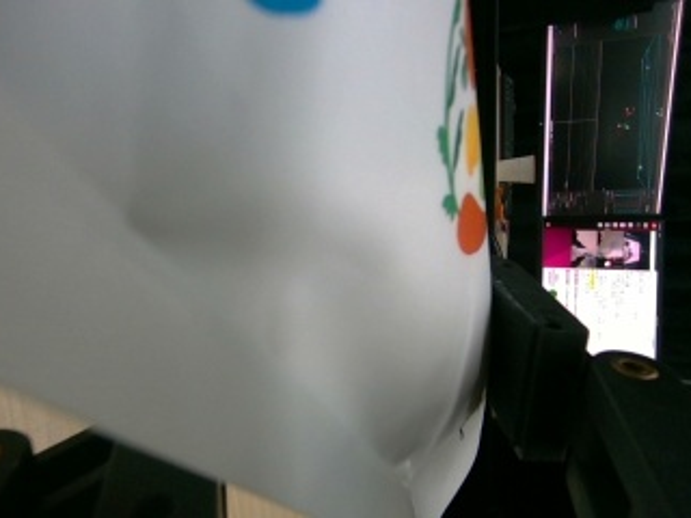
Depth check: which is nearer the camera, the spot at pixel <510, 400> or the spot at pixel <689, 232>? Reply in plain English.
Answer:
The nearer one is the spot at pixel <510, 400>.
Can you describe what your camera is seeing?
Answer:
A large white surface with colourful printed decoration fills most of the view, with black gripper parts near the bottom and lit screens in a dark area on the right.
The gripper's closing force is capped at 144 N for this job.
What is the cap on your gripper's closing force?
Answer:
My closing force is capped at 144 N.
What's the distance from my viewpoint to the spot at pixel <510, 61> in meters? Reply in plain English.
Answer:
Maybe 1.58 metres.
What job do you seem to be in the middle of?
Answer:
Handling a white item with a colourful print
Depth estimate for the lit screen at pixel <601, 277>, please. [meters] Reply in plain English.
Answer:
1.58 metres from the camera.
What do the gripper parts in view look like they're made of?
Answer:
Black plastic, by the look of it
